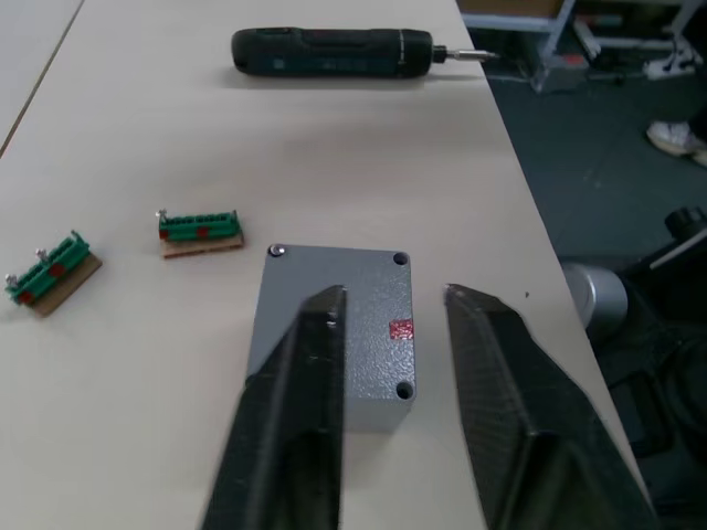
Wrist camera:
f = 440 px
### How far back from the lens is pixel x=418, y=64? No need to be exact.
About 37 cm.

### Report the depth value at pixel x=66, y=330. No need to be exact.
About 24 cm.

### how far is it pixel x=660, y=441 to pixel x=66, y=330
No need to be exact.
About 39 cm.

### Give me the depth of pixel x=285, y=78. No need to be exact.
About 39 cm.

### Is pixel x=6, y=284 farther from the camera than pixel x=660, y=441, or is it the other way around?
Pixel x=660, y=441.

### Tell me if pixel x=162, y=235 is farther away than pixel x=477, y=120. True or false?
False.

